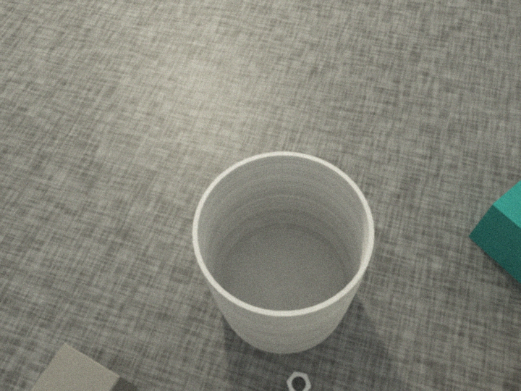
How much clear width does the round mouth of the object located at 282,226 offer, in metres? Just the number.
0.09
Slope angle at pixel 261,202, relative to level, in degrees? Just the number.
88
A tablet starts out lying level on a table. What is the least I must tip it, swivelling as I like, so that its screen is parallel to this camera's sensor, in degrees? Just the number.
29
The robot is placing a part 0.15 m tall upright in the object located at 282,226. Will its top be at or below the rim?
no
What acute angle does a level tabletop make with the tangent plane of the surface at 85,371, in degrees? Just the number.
0
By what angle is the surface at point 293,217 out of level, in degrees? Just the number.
87
